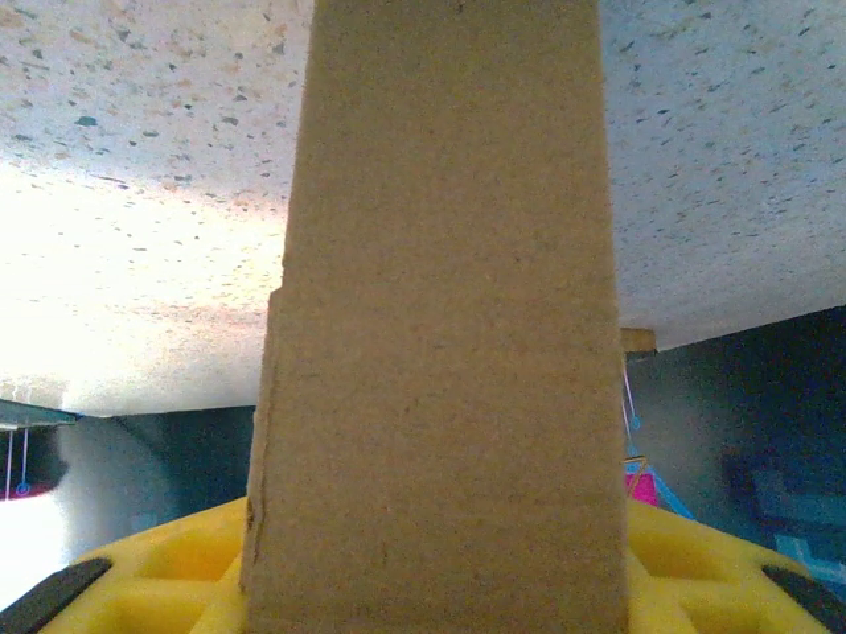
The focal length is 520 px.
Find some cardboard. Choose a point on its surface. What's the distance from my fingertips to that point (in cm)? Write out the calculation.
Where the fingertips would meet: pixel (429, 505), depth ≈ 9.3 cm
Cardboard: pixel (436, 478), depth ≈ 5.7 cm
Ahead = object depth − fingertip depth = 5.7 − 9.3 = -3.6 cm
Right of the fingertips ≈ 0.0 cm
Down from the fingertips ≈ -1.6 cm
Distance = √(ahead² + right² + down²) = √((-3.6)² + 0.0² + (-1.6)²) = 3.9 cm
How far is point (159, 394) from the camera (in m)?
0.54
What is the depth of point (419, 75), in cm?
6.6
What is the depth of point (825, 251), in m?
0.27
